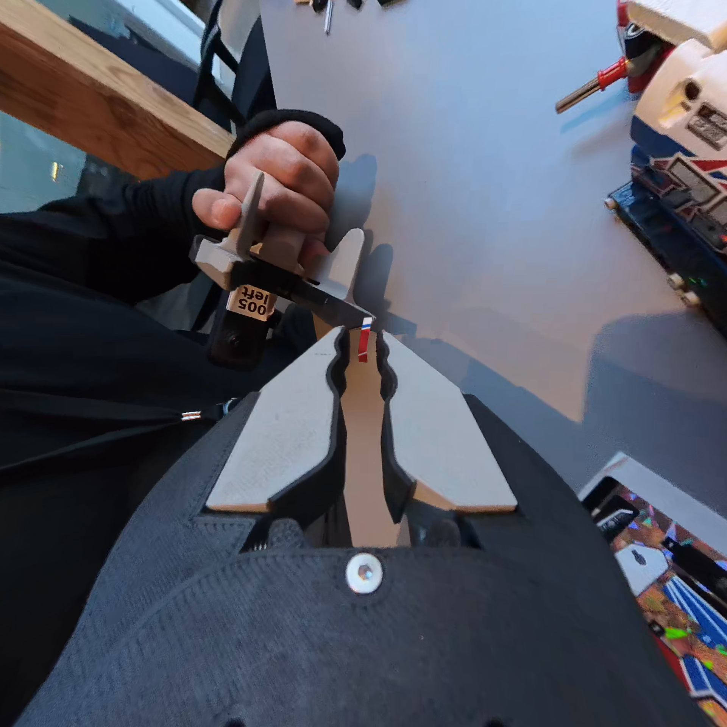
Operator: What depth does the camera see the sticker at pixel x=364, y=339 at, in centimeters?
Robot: 15.8 cm
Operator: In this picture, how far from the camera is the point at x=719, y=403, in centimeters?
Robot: 9.9 cm
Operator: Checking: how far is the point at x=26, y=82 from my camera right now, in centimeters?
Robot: 63.8 cm
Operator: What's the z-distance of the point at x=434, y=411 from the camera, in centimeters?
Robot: 8.9 cm
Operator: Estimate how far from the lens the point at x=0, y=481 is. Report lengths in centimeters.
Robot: 21.1 cm
